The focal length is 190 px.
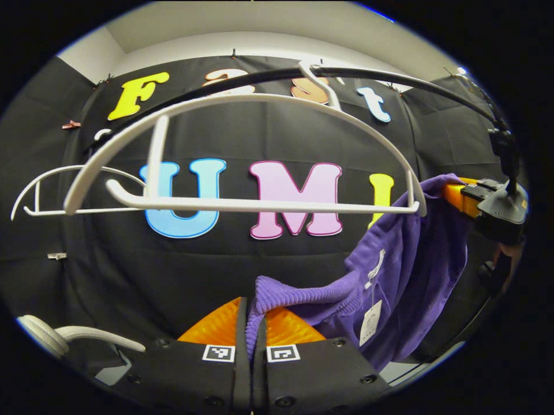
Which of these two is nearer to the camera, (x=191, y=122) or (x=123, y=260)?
(x=123, y=260)

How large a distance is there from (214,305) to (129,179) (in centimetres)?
58.8

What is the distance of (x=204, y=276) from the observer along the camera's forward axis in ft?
1.630

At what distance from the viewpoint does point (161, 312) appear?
466 mm

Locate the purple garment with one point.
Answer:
[401,271]

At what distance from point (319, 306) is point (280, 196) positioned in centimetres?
45.8

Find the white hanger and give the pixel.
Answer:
(240,155)

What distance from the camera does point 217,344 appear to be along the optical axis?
0.065 m

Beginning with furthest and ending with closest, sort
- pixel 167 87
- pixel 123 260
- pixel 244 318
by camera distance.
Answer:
pixel 167 87
pixel 123 260
pixel 244 318

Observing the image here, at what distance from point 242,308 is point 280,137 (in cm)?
62.6

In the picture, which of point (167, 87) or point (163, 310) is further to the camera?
point (167, 87)

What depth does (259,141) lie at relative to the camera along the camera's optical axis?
603 mm

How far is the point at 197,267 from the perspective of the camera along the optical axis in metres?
0.494

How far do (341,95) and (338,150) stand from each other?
1.172 feet

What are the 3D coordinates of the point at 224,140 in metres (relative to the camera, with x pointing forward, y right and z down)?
(0.581, -0.174, -0.263)

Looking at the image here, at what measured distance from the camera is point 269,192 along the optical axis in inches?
22.73

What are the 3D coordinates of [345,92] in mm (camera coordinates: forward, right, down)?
(691, 363, -630)

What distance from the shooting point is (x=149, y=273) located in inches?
18.39

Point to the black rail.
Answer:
(401, 78)

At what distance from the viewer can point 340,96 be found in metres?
0.680
